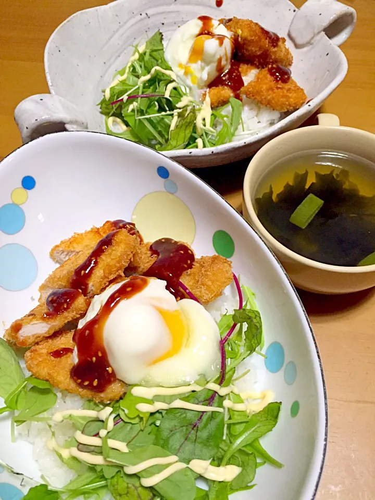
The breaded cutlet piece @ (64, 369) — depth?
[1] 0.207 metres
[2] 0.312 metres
[2]
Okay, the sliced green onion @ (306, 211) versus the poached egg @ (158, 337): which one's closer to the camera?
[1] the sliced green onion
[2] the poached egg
[2]
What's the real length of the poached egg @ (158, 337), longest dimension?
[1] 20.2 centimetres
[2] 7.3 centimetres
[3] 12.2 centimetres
[2]
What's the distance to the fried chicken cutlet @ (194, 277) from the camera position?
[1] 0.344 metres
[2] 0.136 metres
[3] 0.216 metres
[1]
